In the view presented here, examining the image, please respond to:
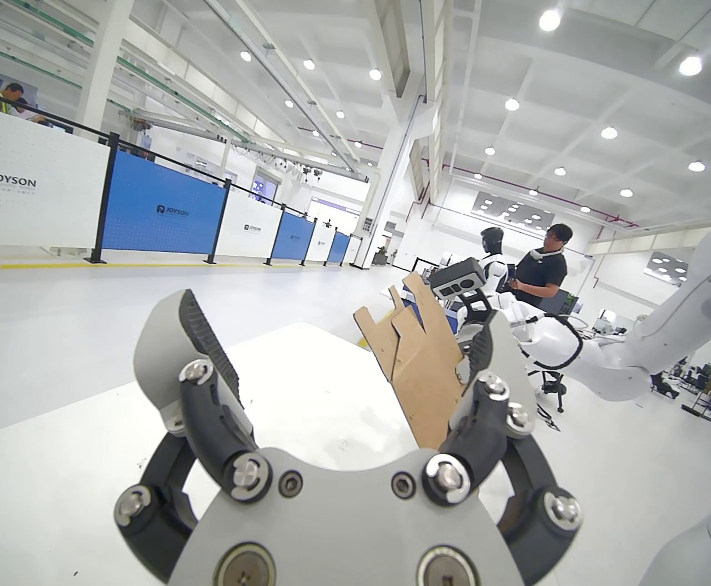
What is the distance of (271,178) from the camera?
21.302 ft

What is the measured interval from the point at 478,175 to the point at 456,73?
299.4 centimetres

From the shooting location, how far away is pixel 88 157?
1.900 metres

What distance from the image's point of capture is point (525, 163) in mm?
5509

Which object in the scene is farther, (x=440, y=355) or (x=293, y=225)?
(x=293, y=225)

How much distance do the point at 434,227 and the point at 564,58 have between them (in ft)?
13.808

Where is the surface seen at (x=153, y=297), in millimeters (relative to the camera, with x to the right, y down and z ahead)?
(-1560, -19, 2094)

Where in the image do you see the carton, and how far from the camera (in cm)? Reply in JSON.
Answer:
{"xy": [422, 356], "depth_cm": 24.1}

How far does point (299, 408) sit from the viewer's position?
18.38 inches

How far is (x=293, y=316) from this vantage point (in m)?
2.872

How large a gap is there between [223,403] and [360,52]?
5389 mm

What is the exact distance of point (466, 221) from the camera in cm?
675.5

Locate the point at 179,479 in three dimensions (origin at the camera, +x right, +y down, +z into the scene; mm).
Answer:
(-50, 54, 76)

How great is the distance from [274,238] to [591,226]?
7429mm

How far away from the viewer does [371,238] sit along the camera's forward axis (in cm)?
621.4

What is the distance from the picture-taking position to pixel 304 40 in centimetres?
398.2

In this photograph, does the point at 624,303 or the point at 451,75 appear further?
the point at 624,303

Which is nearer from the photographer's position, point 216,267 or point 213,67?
point 216,267
